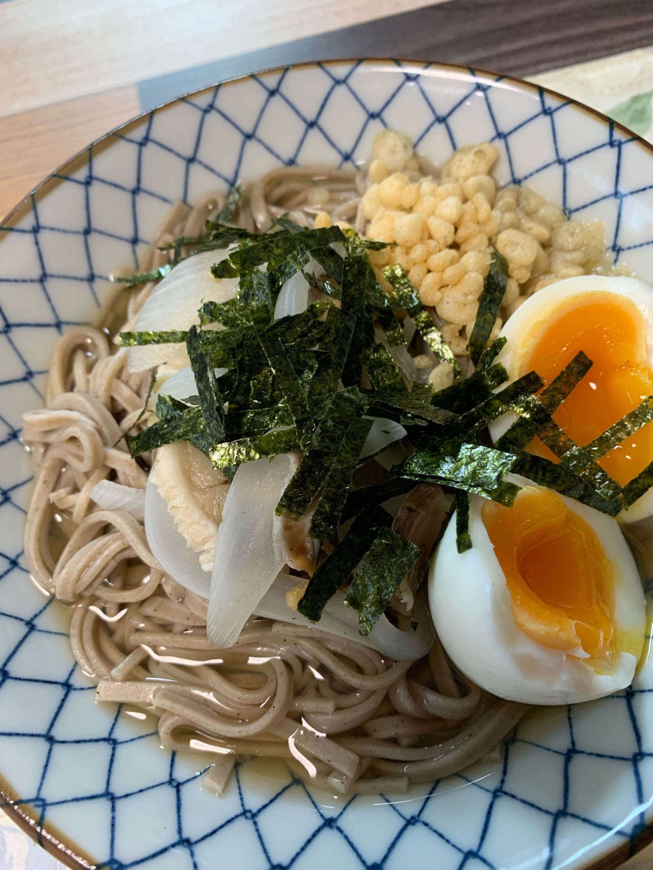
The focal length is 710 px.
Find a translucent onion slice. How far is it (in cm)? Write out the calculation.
Pixel: (276, 592)
Edges: (145, 530), (422, 655)
Size in pixels = √((422 − 145)² + (655 − 530)²) = 304 px
Actual size ≈ 7.3 cm
Depth = focal length × actual size / size in pixels = 710 × 7.3 / 304 = 17.0 cm
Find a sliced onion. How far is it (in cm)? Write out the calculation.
Pixel: (246, 545)
Edges: (220, 646), (267, 460)
Size in pixels = √((267 − 220)² + (646 − 460)²) = 192 px
Actual size ≈ 4.3 cm
Depth = focal length × actual size / size in pixels = 710 × 4.3 / 192 = 15.9 cm
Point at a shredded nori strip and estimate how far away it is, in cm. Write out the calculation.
Pixel: (358, 311)
Edges: (354, 385), (355, 256)
Size in pixels = √((355 − 354)² + (385 − 256)²) = 129 px
Actual size ≈ 3.1 cm
Depth = focal length × actual size / size in pixels = 710 × 3.1 / 129 = 17.1 cm
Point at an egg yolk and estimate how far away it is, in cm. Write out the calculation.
Pixel: (553, 573)
Edges: (517, 495), (602, 669)
Size in pixels = √((602 − 517)² + (669 − 495)²) = 194 px
Actual size ≈ 4.2 cm
Depth = focal length × actual size / size in pixels = 710 × 4.2 / 194 = 15.4 cm
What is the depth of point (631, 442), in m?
0.17
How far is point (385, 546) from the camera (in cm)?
15.6
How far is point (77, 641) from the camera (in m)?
0.18
